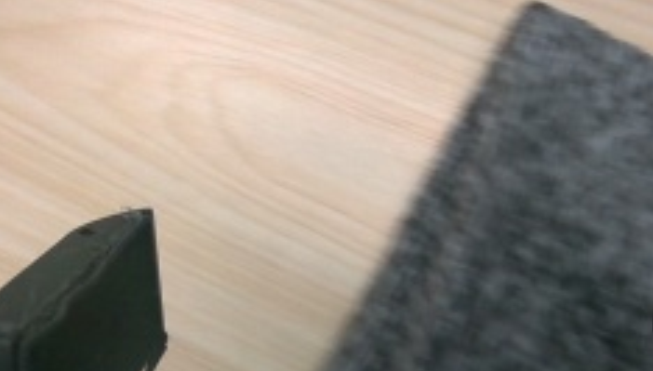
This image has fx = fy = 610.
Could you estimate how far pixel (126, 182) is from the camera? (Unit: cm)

17.3

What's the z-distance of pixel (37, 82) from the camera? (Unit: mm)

188

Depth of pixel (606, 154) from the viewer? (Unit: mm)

150

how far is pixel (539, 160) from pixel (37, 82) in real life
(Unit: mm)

148

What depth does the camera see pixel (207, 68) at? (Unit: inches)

7.4

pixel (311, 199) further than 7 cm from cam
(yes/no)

yes

